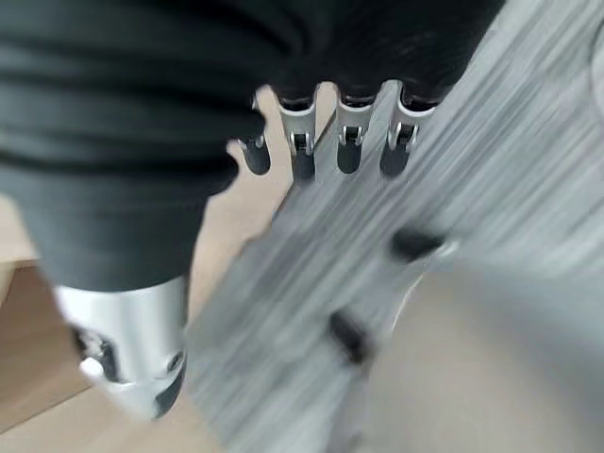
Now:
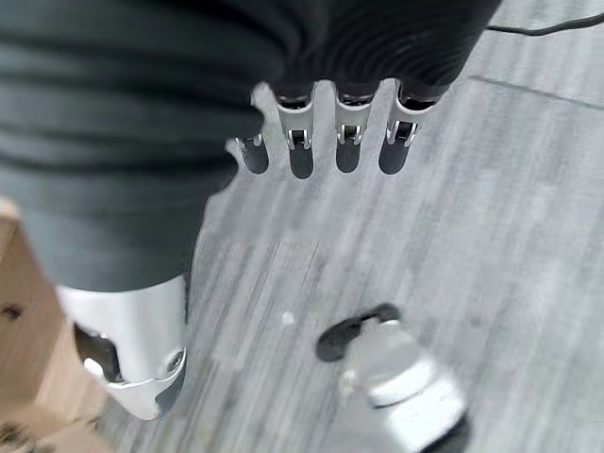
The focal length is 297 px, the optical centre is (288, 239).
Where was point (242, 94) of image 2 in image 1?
on the gripper
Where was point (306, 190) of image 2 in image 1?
[375, 220]
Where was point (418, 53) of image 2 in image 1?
on the gripper
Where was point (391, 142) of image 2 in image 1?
on the gripper
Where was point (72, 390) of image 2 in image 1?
hidden
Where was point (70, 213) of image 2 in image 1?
on the gripper
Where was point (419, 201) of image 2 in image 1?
[498, 264]
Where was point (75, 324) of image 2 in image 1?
on the gripper
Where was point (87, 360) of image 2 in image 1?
on the gripper
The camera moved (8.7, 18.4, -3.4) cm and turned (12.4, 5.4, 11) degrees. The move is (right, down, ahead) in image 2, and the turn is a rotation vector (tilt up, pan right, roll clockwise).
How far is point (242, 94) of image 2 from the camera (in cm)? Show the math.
Match in image 1: it moves with the camera, so can't triangulate
Depth by eye: about 6.2 cm
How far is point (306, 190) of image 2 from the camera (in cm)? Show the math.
Match in image 1: (375, 220)
Lens distortion: small
Corrected for the turn = (375, 220) rotated by (-12.4, -5.4, -11) degrees = (347, 271)
Shift in y = 271 - 190 = 81 px
Pixels from centre = 271 - 239 = 32 px
Depth = (focal length * move down - pixels from centre * move ahead) / shift = (297 * 18.4 - 32 * (-3.4)) / 81 = (5464.8 - (-108.8)) / 81 = 5573.6 / 81 = 68.8 cm
